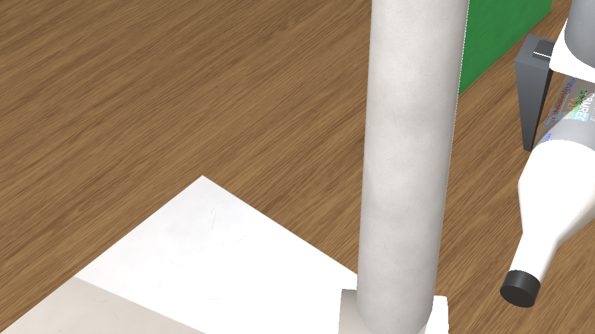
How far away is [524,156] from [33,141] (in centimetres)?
120.8

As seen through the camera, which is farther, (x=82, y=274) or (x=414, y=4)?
(x=82, y=274)

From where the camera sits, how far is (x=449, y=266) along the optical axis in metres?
1.787

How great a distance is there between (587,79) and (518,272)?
0.170 m

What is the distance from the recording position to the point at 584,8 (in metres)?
0.612

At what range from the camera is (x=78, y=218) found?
190.5 centimetres

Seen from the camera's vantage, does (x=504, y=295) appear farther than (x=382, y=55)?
Yes

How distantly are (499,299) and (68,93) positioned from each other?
4.022 ft

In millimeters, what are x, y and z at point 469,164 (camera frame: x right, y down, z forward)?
(411, -6, 1999)

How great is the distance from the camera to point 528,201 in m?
0.749

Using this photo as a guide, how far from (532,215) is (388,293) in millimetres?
186

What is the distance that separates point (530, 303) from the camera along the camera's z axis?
70.5cm

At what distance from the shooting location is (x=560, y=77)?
221.9 centimetres

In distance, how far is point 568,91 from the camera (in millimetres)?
809

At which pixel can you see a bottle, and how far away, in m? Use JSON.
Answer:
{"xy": [554, 189], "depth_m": 0.736}

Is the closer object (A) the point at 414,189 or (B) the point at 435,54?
(B) the point at 435,54

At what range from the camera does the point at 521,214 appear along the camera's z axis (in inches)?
29.78

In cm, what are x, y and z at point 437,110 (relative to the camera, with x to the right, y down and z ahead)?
(9.0, -3.7, 54.2)
